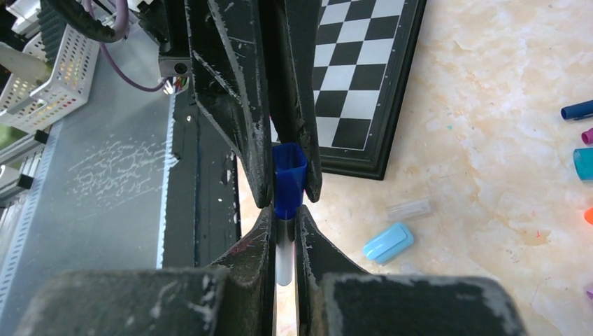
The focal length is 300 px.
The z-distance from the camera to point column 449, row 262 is 260 mm.
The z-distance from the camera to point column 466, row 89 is 318 mm.
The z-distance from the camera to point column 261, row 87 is 101 mm.
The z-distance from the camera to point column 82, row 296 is 33 mm.
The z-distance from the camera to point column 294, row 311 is 300 mm.
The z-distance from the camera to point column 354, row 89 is 333 mm.
